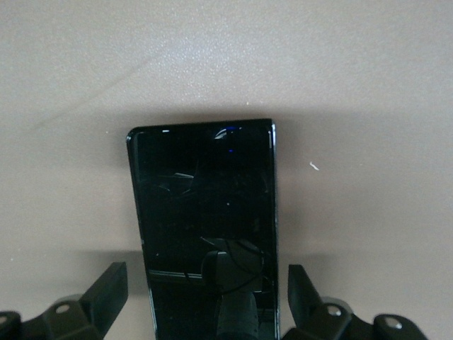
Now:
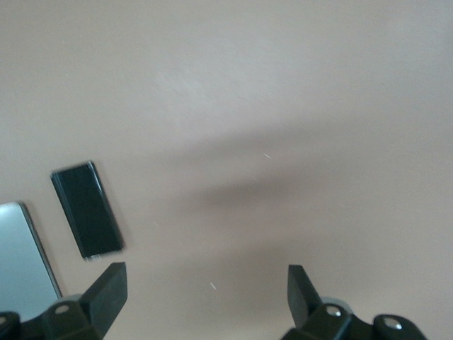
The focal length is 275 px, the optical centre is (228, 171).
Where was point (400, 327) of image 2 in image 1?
on the gripper
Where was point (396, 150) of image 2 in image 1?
out of view
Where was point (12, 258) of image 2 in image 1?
out of view
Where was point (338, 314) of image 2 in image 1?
on the gripper
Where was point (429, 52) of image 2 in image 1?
out of view
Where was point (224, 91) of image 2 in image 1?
out of view
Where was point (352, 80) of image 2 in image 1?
out of view
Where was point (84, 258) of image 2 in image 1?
out of view
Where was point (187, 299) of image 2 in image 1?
out of view
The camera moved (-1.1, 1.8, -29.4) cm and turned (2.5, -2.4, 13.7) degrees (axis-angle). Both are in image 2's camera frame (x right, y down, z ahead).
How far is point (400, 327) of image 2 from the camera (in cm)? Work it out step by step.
In image 1: it moves with the camera, so can't triangulate
Depth by eye ≈ 9.2 cm
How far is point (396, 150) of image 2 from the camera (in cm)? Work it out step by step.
In image 1: out of view, so can't triangulate
Depth by eye ≈ 43.1 cm
